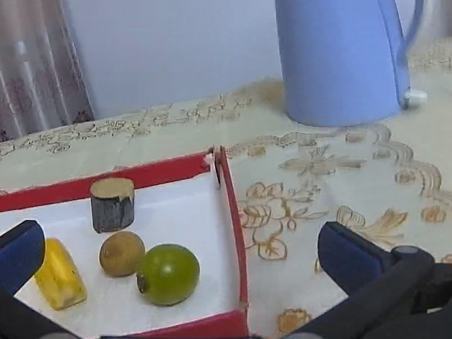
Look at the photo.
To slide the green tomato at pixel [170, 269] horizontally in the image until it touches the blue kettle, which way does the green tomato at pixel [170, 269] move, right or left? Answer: right
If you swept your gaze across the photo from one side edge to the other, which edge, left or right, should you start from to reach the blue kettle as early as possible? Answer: right
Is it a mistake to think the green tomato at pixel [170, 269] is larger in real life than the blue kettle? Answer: yes
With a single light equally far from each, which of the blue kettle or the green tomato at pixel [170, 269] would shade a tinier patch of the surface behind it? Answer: the green tomato
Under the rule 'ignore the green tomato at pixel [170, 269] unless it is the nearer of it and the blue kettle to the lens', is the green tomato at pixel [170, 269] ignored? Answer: no
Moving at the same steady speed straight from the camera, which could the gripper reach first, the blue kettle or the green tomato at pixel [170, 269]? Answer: the green tomato
